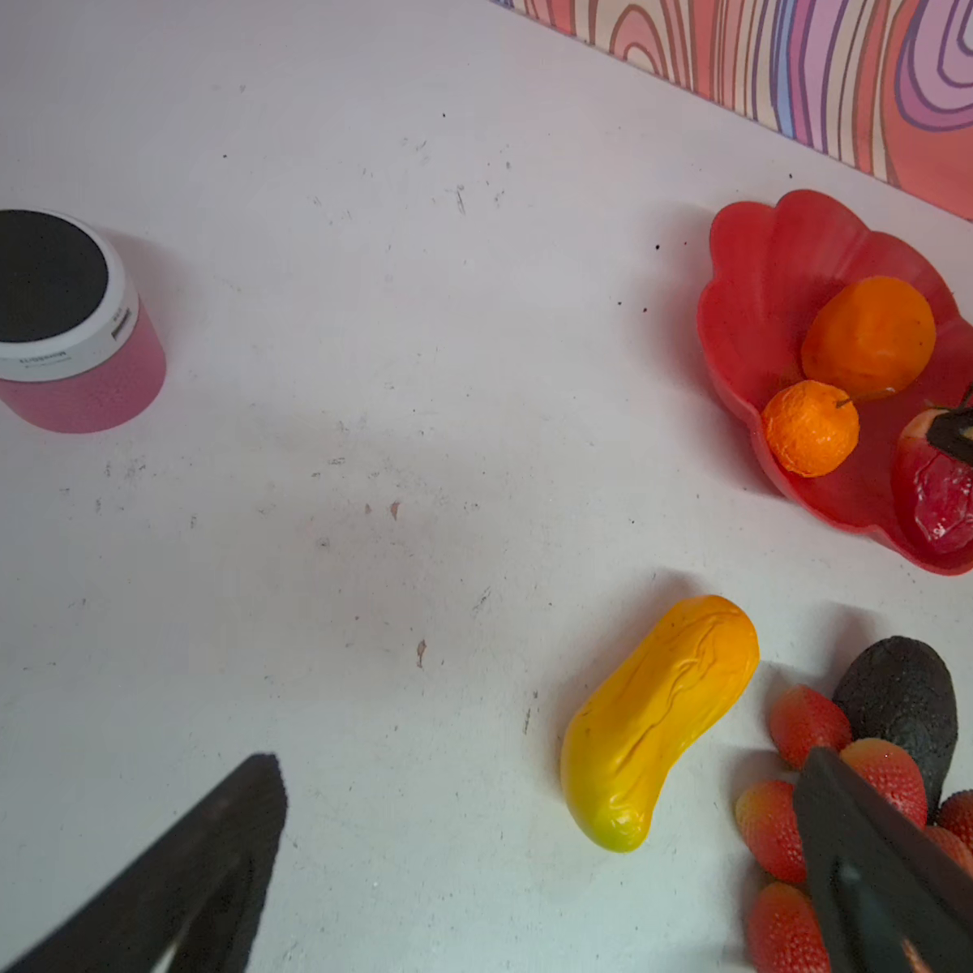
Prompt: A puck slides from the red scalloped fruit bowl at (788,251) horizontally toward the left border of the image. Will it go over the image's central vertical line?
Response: yes

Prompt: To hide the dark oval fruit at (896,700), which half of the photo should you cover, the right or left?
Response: right

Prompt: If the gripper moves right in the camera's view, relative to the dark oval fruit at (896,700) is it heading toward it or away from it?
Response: toward it

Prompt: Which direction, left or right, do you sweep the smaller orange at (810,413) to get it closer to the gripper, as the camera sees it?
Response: left

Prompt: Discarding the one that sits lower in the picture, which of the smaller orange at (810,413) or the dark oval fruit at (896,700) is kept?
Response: the smaller orange

